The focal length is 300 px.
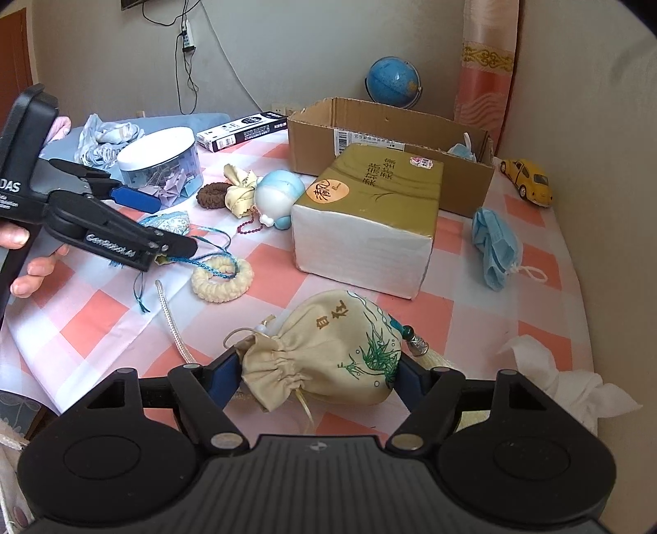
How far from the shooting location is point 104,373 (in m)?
0.166

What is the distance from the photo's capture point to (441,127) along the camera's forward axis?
347 millimetres

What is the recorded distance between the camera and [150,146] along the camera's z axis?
290mm

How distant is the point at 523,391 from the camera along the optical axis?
0.072 m

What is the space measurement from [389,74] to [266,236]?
38.08 inches

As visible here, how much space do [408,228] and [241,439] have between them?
0.156m

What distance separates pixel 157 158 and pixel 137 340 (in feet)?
0.646

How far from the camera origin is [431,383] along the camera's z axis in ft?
0.307

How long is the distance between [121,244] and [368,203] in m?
0.161

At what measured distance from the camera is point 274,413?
0.158 m

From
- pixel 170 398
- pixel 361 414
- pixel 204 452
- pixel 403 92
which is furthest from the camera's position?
pixel 403 92

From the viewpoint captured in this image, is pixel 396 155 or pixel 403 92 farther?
pixel 403 92

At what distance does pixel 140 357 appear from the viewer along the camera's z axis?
7.06 inches

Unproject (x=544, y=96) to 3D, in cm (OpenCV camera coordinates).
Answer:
(42.0, -34.3, 36.9)

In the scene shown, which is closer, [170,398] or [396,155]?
[170,398]

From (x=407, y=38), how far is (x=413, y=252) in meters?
1.217

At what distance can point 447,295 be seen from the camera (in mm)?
218

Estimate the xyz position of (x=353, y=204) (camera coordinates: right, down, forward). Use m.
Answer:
(0.023, -0.050, 0.194)

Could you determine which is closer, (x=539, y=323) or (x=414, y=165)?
(x=539, y=323)

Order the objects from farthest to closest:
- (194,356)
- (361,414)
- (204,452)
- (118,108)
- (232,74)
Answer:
(118,108)
(232,74)
(194,356)
(361,414)
(204,452)

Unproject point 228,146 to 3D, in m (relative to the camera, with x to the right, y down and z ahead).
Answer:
(-0.143, -0.214, 0.439)

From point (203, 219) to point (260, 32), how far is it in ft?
4.379

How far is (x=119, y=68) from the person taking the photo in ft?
4.417
